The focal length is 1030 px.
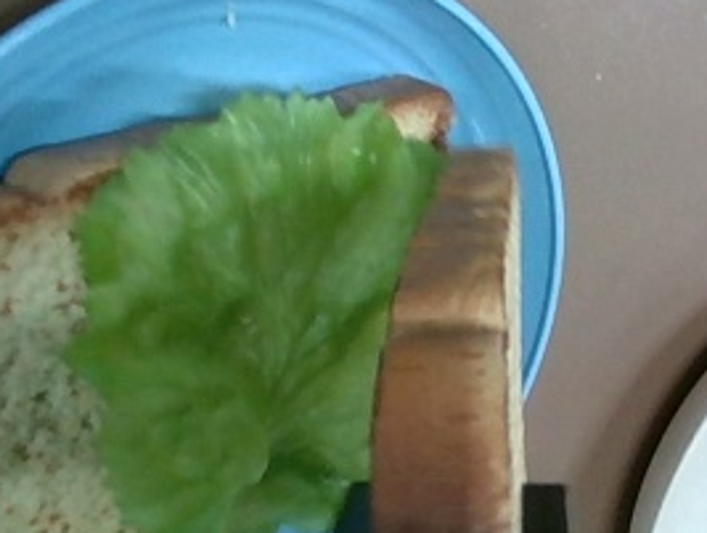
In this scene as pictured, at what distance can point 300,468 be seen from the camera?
0.20 m

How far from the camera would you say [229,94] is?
0.26 meters

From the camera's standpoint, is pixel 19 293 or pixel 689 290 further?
pixel 689 290

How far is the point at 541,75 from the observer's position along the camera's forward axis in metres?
0.32

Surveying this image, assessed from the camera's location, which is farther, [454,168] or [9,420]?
[9,420]

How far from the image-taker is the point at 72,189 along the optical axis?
23.4 centimetres

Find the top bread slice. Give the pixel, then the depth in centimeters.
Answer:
[448,438], 12.9 centimeters

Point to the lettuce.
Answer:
(236, 316)

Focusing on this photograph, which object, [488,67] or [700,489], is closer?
[488,67]

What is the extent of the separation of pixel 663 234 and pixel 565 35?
0.10m

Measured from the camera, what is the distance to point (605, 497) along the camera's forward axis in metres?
0.42

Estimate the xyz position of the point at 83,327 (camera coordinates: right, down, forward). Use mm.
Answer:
(-58, 13, 241)

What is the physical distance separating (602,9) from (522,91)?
0.06 metres

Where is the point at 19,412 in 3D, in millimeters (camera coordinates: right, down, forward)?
(-71, 31, 242)

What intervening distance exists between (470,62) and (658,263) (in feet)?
0.49

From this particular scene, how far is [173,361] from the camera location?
0.21m

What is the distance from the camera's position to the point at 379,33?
0.890ft

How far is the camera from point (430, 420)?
130 millimetres
